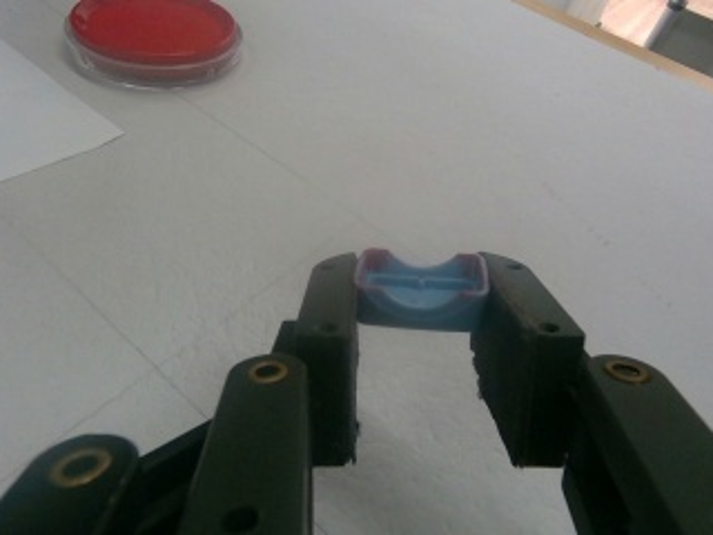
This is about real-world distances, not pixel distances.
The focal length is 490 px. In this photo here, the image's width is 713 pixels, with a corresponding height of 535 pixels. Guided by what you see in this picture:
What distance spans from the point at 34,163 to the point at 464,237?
0.164m

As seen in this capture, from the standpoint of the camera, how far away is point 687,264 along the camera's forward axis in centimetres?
20.4

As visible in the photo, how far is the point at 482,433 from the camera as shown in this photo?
139mm

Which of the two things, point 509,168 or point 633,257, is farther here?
point 509,168

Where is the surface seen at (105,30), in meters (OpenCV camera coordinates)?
(-0.116, -0.110, 0.228)

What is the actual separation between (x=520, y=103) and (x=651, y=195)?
8.7 cm

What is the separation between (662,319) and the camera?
0.180 m

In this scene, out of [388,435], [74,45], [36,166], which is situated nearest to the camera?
[388,435]

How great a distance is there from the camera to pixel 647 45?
141.1cm

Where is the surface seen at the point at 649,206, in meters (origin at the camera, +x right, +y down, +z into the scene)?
(0.141, -0.030, 0.227)

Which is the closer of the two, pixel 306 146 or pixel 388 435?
pixel 388 435

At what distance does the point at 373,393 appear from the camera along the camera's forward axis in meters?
0.142

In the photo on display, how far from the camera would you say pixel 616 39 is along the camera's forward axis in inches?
16.76

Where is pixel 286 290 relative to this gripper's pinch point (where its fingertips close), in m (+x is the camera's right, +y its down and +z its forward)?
(-0.036, 0.001, 0.049)

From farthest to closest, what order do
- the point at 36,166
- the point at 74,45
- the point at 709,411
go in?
1. the point at 74,45
2. the point at 36,166
3. the point at 709,411

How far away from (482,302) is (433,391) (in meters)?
0.071

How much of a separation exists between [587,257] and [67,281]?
0.189 m

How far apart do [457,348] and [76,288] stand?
12.0 cm

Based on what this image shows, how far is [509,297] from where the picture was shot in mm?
76

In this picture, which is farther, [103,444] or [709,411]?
[709,411]

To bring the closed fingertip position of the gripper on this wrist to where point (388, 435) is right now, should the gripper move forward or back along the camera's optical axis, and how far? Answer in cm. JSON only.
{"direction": "forward", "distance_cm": 2.2}

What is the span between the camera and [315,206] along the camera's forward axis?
0.190 meters

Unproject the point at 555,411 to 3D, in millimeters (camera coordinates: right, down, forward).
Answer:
(29, 21, 69)

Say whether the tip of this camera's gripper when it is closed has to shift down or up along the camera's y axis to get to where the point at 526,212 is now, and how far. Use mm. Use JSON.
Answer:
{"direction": "up", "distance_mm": 30}

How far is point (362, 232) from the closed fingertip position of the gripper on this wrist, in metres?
0.076

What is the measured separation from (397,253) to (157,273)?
0.273ft

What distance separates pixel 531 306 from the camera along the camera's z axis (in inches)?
2.92
